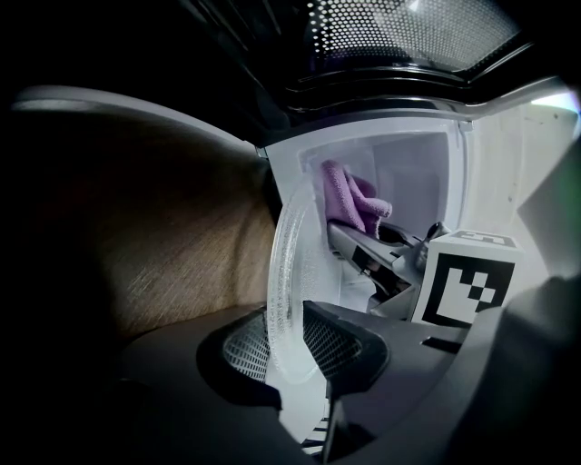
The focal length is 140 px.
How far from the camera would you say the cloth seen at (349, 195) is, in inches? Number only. 5.7
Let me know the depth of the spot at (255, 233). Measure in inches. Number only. 5.1
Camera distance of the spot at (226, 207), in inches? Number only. 3.7
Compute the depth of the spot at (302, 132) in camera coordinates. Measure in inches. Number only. 4.0
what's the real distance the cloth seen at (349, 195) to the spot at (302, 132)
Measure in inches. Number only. 3.3
